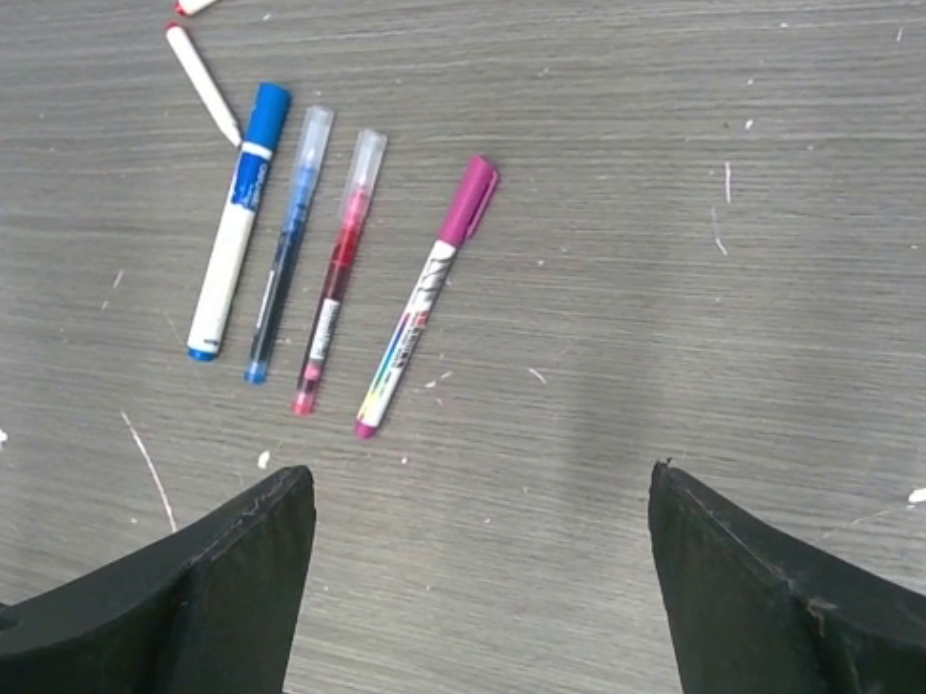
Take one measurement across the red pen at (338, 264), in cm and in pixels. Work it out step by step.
Actual size ≈ 14.0 cm
Endpoints: (299, 414), (374, 132)
Size in the image = √((374 − 299)² + (414 − 132)²) = 292 px
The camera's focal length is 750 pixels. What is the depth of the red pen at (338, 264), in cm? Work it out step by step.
Distance from the camera = focal length × actual size / size in the image = 750 × 14.0 / 292 = 36.0 cm
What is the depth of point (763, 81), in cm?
30.5
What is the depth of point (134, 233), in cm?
41.3
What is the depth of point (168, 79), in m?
0.41
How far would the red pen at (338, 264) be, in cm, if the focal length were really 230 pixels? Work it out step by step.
Distance from the camera = focal length × actual size / size in the image = 230 × 14.0 / 292 = 11.0 cm
